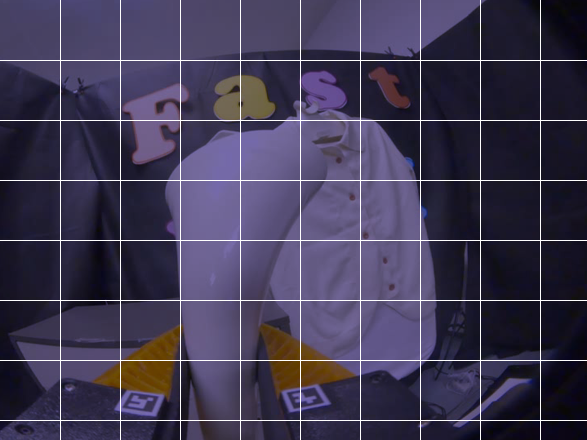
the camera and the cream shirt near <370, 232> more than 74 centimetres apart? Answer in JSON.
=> {"result": false}
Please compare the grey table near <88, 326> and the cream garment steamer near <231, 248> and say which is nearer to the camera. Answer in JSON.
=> {"result": "cream garment steamer"}
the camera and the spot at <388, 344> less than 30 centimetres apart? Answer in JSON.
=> {"result": false}
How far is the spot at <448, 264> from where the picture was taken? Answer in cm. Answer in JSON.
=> {"result_cm": 99.1}
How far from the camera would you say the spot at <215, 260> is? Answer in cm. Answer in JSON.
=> {"result_cm": 10.3}
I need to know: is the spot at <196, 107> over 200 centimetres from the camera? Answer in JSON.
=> {"result": false}
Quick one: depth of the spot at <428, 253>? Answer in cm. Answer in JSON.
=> {"result_cm": 59.1}
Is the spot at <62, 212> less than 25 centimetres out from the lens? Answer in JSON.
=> {"result": false}
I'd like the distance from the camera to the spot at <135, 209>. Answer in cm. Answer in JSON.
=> {"result_cm": 76.4}
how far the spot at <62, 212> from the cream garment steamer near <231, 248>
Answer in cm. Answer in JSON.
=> {"result_cm": 85.6}
